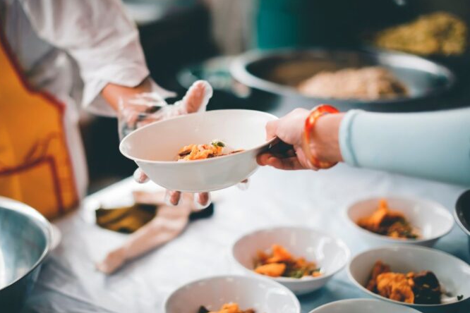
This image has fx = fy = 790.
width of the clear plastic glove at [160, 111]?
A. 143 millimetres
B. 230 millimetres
A
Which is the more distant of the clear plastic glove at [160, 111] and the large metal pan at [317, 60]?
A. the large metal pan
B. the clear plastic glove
A
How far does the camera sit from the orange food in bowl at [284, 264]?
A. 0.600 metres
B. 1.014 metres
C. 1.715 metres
B
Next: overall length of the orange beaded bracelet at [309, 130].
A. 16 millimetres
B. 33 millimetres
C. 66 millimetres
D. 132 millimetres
C
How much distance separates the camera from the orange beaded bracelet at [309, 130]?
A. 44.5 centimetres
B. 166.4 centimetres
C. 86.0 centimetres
C
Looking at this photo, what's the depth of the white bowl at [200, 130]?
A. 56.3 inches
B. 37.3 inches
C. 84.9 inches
B
